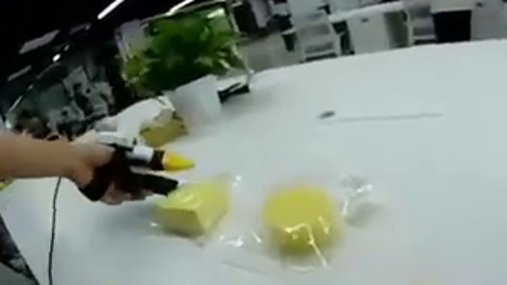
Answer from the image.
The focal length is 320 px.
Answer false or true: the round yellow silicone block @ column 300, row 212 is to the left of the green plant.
false
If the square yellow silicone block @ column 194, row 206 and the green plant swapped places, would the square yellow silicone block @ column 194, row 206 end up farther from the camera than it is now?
yes
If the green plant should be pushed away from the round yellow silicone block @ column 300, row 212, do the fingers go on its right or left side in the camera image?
right
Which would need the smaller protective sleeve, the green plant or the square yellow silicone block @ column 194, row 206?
the square yellow silicone block
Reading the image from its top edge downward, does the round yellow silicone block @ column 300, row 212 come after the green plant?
yes
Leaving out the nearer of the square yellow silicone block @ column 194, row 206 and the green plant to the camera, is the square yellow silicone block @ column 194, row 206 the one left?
no
